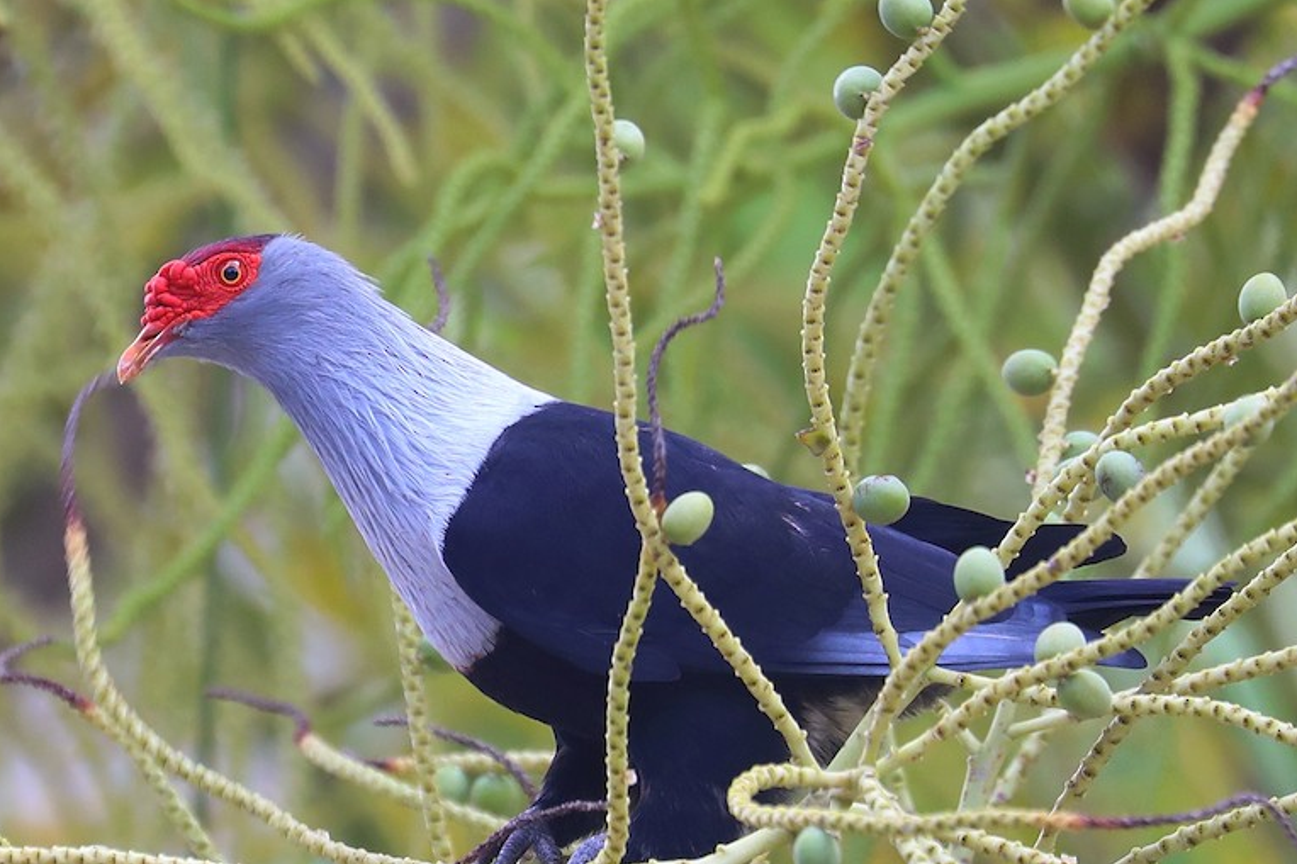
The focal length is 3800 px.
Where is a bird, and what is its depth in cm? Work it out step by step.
Position in the image: (571, 552)
Edges: (140, 323), (1134, 657)
Size in the image = sqrt((1134 - 140)^2 + (657 - 323)^2) = 1049 px
Real size ≈ 22.0 cm
Distance = focal length * real size / size in the image = 3800 * 22.0 / 1049 = 79.7 cm
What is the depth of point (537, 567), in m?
0.794
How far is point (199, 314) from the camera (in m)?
0.785
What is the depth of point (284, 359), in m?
0.799
